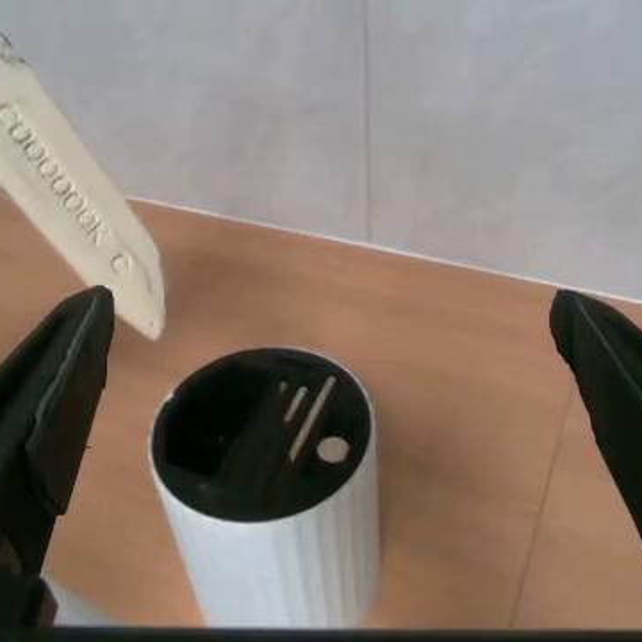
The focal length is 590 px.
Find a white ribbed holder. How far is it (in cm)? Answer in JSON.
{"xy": [282, 571], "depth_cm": 35.5}
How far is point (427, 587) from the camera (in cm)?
47.0
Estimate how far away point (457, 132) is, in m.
0.686
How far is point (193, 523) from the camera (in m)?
0.332
